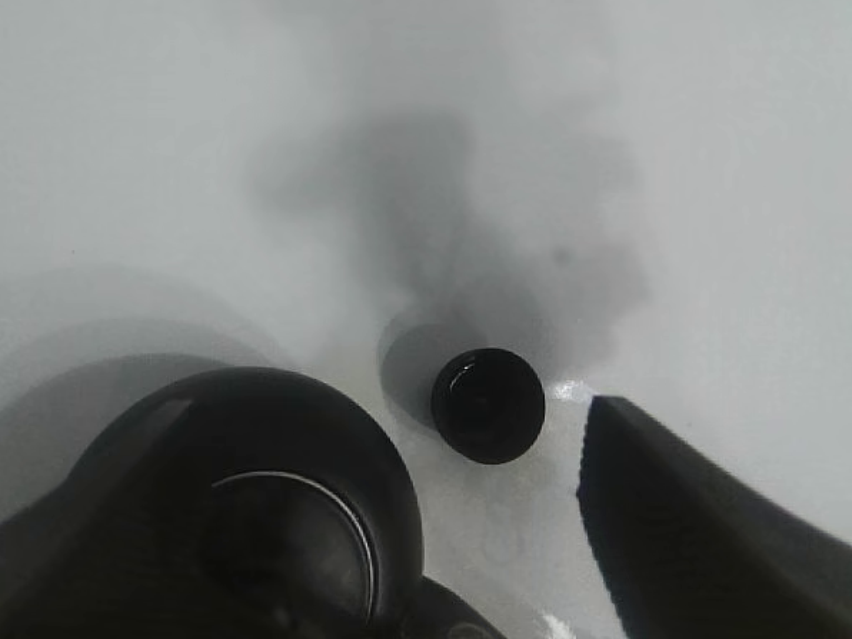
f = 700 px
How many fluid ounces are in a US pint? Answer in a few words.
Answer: 16 US fluid ounces
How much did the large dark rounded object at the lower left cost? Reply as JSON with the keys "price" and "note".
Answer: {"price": null, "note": "The photo doesn't show what it cost, so I can't tell."}
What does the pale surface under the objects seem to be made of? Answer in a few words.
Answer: Something smooth and slightly glossy; exact material unclear
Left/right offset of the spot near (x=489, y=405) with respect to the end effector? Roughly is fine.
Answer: 5 cm to the right
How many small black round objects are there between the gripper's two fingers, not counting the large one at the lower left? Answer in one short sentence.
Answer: There is one small black round object there.
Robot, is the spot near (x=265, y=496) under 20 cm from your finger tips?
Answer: yes
